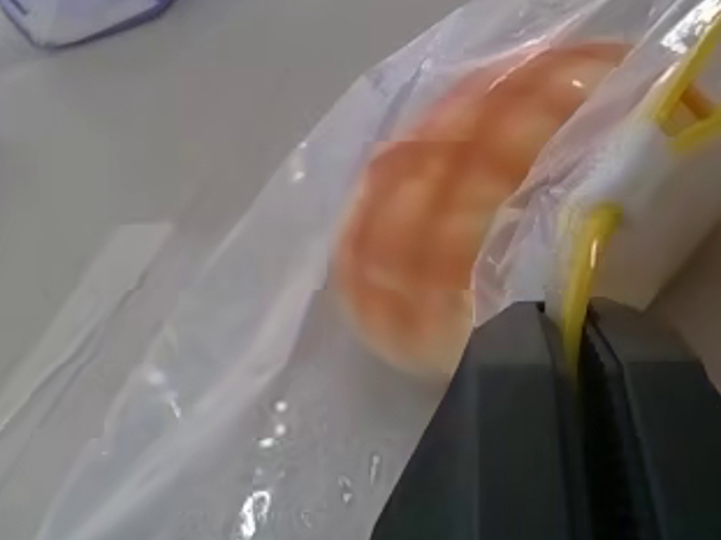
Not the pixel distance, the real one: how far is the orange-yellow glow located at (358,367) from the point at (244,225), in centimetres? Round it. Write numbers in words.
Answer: Not in view.
Can you tell me whether the point at (550,422) or the point at (246,31) is closer to the camera?
Answer: The point at (550,422).
From where this photo was taken, how far away is the point at (328,362), in centimetres? Round it. Write numbers in words.
Answer: Twenty-two centimetres.
I'd like to know the distance between the orange snack located at (439,205) and the point at (263,316). [centimetres] Round it. Write numbers in words.
Answer: Eight centimetres.
